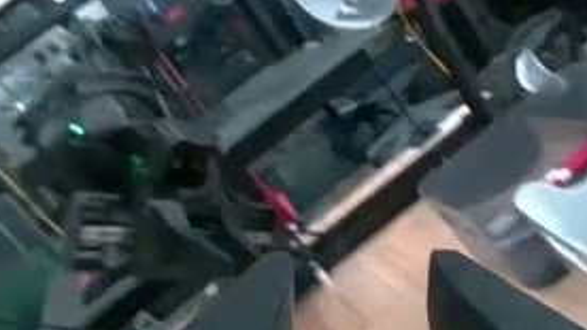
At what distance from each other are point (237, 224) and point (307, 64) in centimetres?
82.0

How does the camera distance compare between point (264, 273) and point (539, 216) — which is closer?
point (264, 273)

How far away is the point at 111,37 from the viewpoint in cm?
77.7

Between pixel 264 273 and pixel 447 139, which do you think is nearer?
pixel 264 273

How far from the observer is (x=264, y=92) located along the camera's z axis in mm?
1348

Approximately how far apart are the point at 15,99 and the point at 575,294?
135.70 inches

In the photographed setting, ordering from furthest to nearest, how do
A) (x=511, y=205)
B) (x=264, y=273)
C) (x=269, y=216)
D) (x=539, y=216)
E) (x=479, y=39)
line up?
(x=479, y=39) > (x=269, y=216) > (x=511, y=205) > (x=539, y=216) > (x=264, y=273)

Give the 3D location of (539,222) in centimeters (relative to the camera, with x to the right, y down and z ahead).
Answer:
(15.7, 3.7, 43.8)

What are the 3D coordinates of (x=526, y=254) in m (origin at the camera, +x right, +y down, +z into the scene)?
(0.178, 0.068, 0.523)

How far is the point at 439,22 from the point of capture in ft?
2.341

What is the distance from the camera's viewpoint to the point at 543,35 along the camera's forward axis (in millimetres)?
3013

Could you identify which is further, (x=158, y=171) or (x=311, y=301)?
(x=311, y=301)

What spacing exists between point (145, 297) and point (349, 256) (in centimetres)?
46.1

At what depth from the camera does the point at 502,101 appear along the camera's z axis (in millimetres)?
841

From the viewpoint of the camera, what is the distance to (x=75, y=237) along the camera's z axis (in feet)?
1.582

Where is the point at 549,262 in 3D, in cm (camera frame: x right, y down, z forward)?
(19.3, 7.4, 51.7)

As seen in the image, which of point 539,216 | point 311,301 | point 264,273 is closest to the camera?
point 264,273

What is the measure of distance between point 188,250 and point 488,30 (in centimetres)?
278.3

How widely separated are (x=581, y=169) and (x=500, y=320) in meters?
0.592

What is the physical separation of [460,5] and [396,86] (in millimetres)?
653

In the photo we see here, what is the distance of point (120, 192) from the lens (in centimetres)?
52.5

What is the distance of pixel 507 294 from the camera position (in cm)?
8.7

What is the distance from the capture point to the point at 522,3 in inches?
114.85
